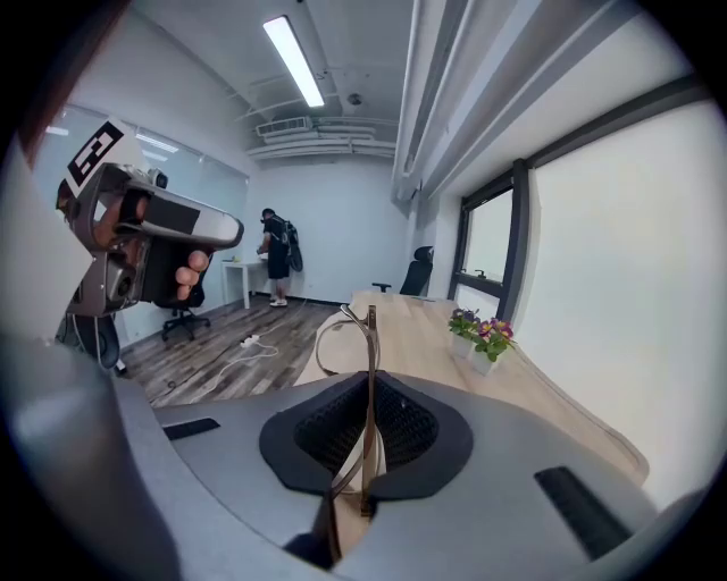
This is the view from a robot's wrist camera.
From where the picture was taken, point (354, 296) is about 44 inches away.
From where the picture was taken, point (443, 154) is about 49 inches away.
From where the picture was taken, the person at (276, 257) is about 103 inches away.
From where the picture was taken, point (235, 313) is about 87 inches away.
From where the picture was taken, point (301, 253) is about 114 inches away.
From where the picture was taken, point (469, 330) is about 18 inches away.
